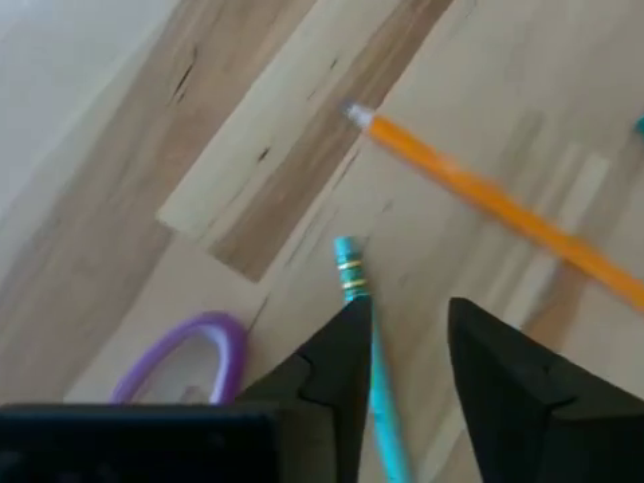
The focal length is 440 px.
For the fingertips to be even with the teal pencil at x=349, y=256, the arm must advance 0.047 m.
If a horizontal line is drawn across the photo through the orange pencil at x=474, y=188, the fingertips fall below it.
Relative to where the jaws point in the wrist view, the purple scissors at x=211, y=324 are 0.020 m down.
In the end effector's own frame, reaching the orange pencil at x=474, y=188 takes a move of 0.025 m to the right, 0.020 m up and 0.062 m forward.
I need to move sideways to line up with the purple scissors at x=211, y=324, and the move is 0.067 m to the left.
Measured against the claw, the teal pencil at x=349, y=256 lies left.
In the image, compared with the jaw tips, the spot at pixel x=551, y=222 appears higher.
